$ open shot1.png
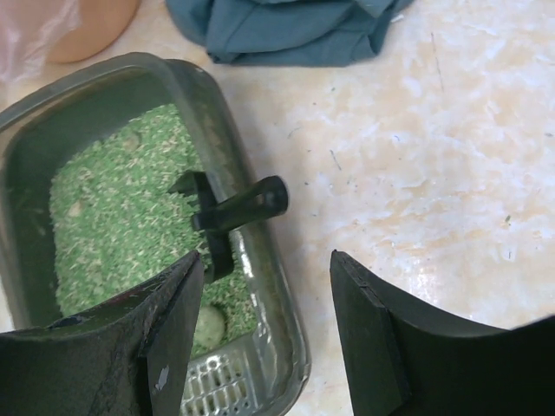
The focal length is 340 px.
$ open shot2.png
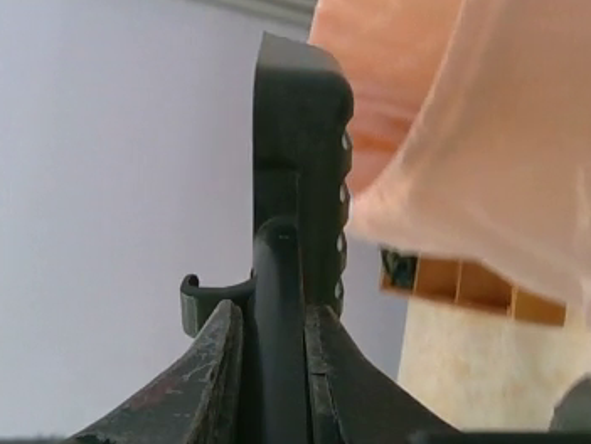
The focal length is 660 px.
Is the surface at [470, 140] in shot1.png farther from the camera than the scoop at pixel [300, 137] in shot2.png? Yes.
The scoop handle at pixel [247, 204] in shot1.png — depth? Approximately 8.1 inches.
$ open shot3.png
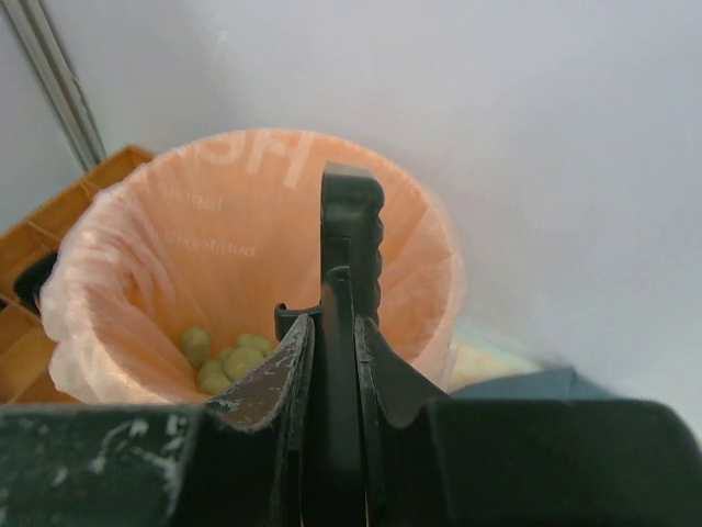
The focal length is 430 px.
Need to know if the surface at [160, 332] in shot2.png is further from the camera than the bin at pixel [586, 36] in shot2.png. Yes.
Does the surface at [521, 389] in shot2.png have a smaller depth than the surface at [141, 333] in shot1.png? No.
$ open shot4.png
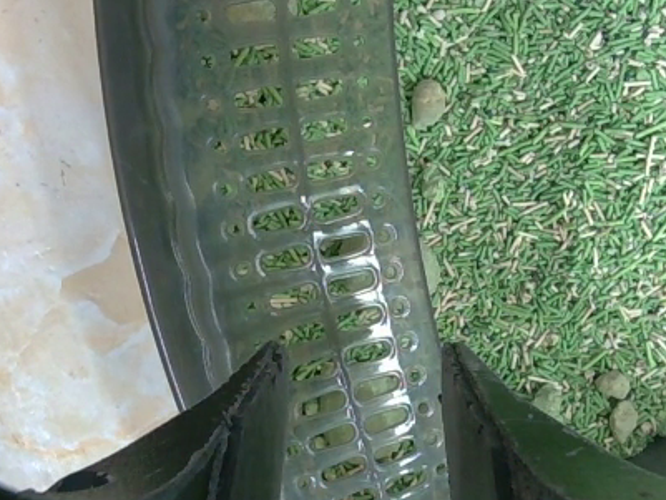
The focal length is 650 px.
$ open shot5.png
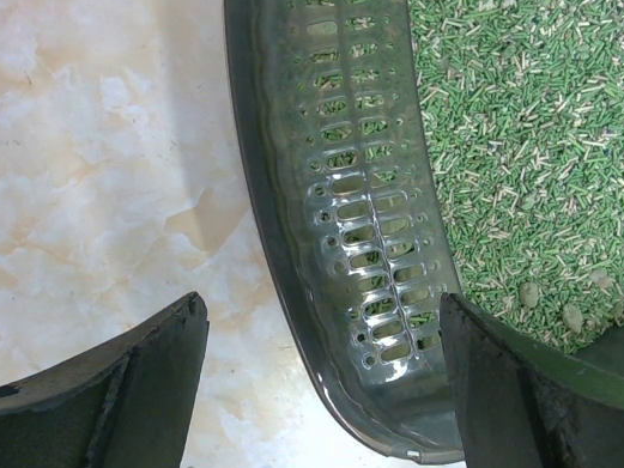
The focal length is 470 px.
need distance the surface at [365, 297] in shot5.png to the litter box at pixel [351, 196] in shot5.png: Approximately 1.6 inches.
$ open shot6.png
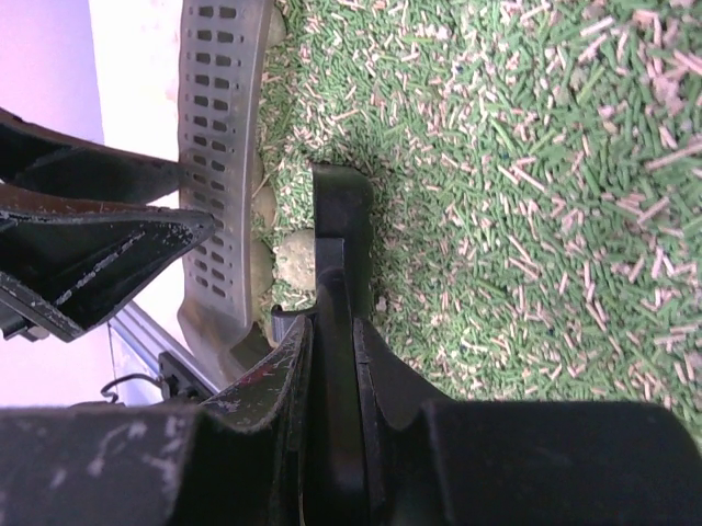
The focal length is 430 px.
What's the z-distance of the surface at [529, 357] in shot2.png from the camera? Approximately 22.3 inches.
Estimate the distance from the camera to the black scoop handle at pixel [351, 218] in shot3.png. Approximately 7.0 inches.
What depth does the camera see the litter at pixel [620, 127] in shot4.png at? Approximately 8.5 inches.
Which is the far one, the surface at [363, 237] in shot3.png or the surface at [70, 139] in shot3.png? The surface at [70, 139] in shot3.png.
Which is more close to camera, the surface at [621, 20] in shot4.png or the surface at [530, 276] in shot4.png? The surface at [621, 20] in shot4.png.
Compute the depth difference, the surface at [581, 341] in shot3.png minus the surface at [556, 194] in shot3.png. Approximately 4.2 inches.
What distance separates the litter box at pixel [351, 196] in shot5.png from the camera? Approximately 7.2 inches.
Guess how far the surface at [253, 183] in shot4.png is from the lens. Approximately 6.3 inches.
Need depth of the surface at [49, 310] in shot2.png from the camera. Approximately 29.2 inches.
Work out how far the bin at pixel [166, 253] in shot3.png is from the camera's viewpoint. Approximately 12.8 inches.
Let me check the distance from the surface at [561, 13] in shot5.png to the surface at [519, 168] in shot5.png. Approximately 3.0 inches.
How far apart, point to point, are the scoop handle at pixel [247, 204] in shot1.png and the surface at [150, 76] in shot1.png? Approximately 7.1 inches.
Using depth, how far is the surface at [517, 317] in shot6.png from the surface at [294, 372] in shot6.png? Approximately 4.0 inches.
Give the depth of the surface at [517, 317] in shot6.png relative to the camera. Approximately 6.4 inches.
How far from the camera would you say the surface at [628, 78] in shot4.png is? Approximately 8.3 inches.
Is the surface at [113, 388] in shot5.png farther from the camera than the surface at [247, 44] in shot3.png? No.
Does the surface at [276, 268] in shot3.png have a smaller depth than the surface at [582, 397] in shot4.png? No.
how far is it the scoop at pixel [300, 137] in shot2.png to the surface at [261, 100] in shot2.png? Approximately 0.6 inches.
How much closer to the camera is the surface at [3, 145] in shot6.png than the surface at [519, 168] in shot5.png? 1.9 inches.
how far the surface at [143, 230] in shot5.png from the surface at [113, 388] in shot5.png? Approximately 6.7 inches.
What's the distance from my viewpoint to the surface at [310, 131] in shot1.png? Approximately 14.3 inches.
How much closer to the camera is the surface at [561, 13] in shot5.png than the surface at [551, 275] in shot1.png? 3.1 inches.
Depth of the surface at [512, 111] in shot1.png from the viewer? Approximately 12.9 inches.
